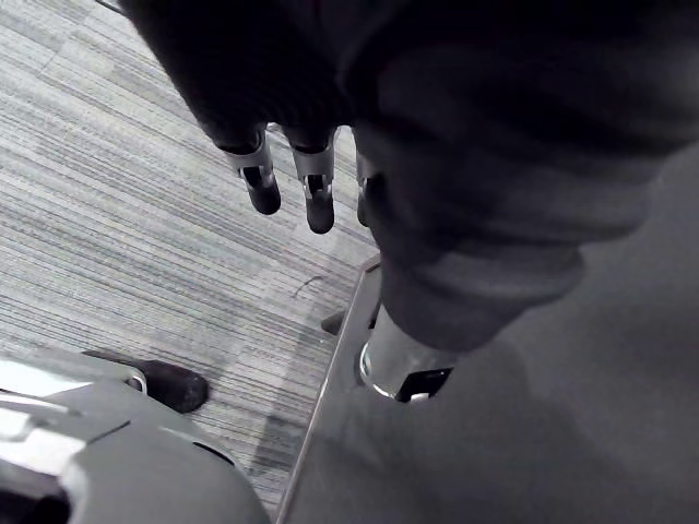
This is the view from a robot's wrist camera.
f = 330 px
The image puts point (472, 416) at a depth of 0.173 m.
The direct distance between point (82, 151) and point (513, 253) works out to 0.687 m.
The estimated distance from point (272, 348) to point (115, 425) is 0.409 m.
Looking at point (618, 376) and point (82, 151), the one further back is point (82, 151).
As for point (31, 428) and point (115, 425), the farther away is point (115, 425).
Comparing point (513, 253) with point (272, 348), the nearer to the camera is point (513, 253).
